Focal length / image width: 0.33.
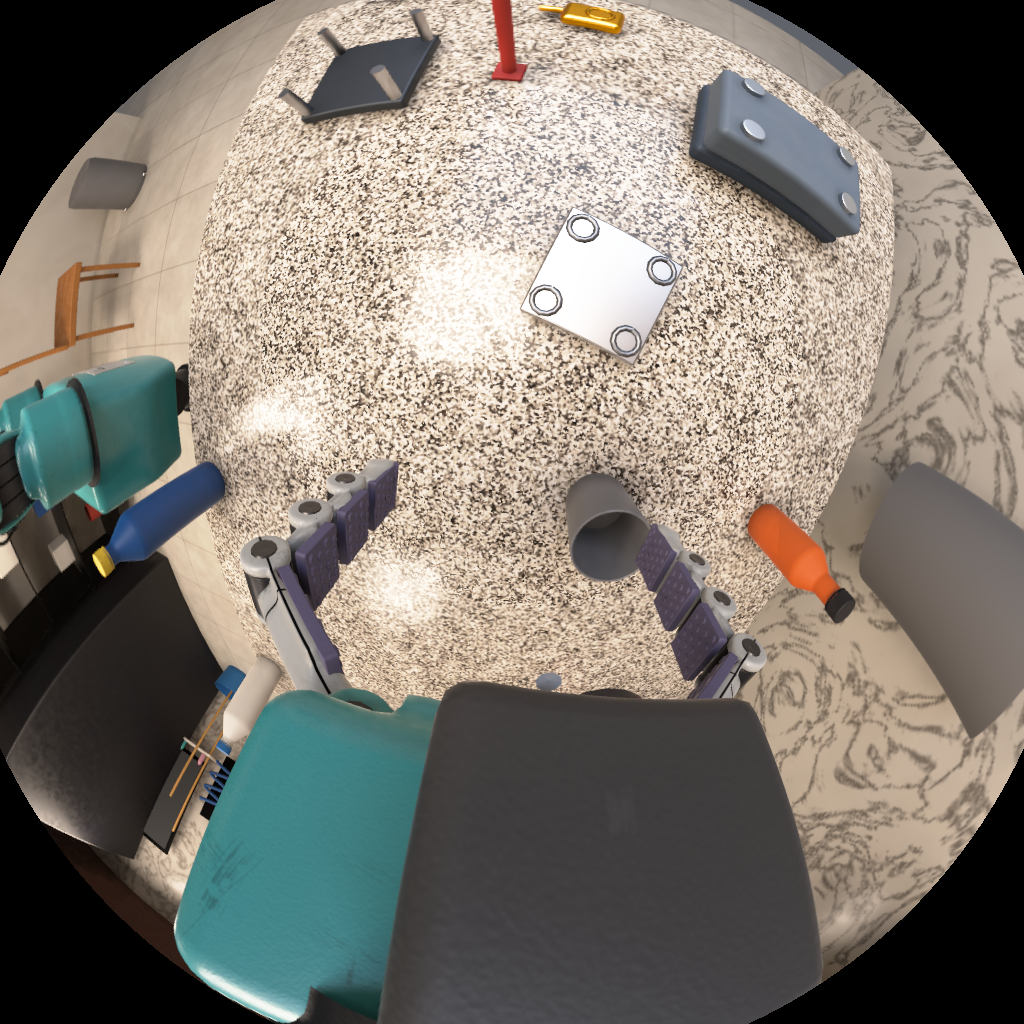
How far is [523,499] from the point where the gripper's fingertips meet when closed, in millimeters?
259

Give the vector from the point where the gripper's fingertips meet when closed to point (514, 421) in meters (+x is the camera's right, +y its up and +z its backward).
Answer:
(-0.003, 0.100, -0.214)

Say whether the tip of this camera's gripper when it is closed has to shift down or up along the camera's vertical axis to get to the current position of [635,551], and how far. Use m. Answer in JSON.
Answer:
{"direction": "down", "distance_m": 0.041}

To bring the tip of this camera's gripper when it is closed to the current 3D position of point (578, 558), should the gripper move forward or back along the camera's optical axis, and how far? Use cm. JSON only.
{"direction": "forward", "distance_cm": 19.5}

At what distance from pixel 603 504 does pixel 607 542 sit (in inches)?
3.66

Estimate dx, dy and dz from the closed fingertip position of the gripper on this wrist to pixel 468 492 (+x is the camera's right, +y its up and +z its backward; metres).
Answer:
(-0.058, 0.024, -0.257)

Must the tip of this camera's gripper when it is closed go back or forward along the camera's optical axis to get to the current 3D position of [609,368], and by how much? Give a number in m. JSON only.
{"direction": "forward", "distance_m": 0.180}

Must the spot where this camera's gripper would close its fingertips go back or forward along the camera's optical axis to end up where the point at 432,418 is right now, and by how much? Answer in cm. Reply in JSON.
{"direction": "forward", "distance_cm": 21.6}

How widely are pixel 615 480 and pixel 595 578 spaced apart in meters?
0.117

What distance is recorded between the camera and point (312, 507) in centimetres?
9.4

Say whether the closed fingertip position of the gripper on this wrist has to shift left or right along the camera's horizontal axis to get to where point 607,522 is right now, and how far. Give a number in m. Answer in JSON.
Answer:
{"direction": "right", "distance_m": 0.113}

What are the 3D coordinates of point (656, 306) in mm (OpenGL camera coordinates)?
(146, 208, -279)

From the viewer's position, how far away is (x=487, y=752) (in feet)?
0.059

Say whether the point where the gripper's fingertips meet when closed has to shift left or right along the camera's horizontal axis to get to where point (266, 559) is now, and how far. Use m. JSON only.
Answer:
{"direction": "left", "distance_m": 0.068}

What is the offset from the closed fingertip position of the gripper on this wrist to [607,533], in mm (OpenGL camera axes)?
(111, -25, -253)

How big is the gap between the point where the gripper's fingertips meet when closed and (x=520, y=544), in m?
0.291

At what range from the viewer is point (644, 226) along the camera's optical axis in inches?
9.80

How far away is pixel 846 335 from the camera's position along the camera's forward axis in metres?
0.259

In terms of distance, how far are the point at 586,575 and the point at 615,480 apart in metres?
0.117

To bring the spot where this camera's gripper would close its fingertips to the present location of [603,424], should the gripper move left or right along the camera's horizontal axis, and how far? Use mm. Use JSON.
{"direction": "right", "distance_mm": 96}
